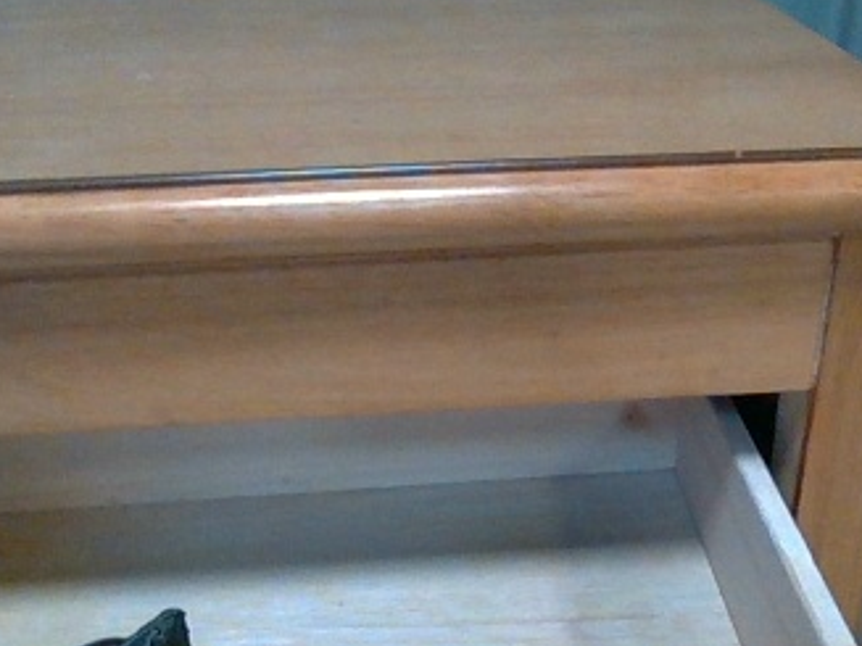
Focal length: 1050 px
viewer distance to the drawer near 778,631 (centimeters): 37.5
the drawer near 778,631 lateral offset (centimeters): 8.4 to the right
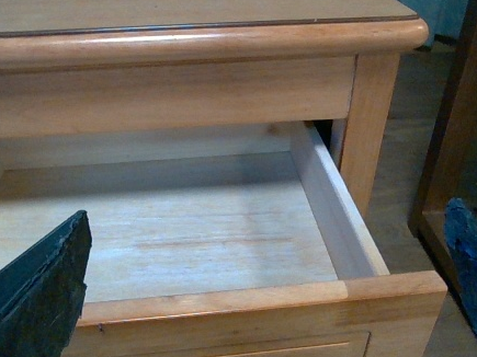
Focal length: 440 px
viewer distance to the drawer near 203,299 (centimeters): 23.6
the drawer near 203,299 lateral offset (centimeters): 2.0 to the left
